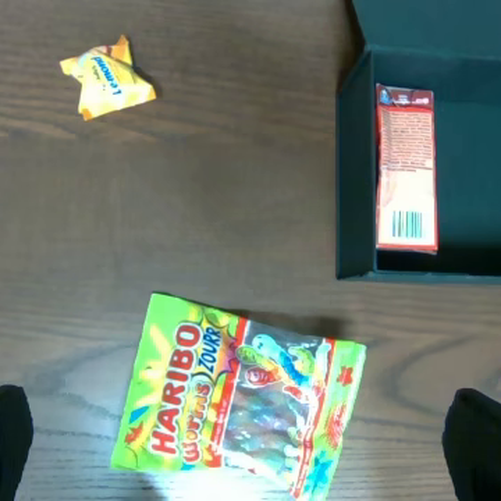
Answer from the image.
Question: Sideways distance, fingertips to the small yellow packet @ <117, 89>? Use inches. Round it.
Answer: It comes to 4 in to the left.

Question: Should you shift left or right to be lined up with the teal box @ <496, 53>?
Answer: Easy: right.

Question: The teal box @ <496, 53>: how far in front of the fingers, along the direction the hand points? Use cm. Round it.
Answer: Roughly 33 cm.

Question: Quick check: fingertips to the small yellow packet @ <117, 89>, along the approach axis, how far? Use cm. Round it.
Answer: 33 cm forward.

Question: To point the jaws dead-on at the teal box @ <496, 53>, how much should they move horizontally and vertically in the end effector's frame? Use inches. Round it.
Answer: It's 8 in to the right and 2 in up in the gripper's frame.

